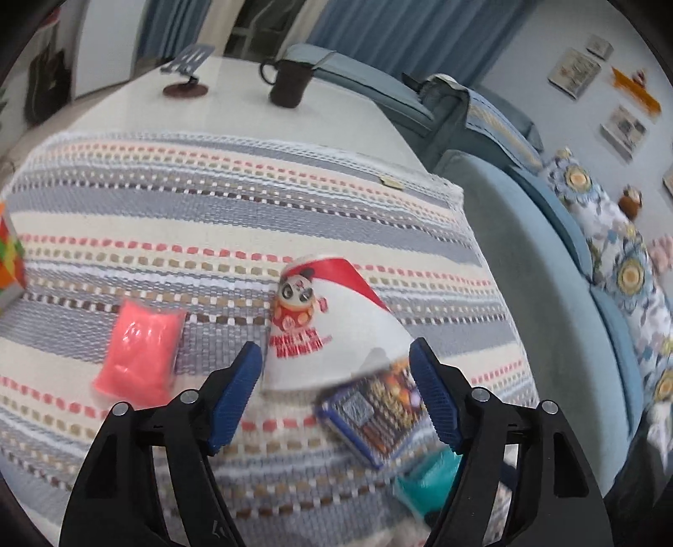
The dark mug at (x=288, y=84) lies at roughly 38.5 cm from the camera.
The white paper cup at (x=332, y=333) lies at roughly 14.2 cm from the camera.
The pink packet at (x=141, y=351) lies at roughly 10.3 cm from the camera.
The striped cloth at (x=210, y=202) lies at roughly 20.8 cm from the camera.
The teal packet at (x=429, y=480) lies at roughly 12.2 cm from the camera.
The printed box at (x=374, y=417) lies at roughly 14.5 cm from the camera.
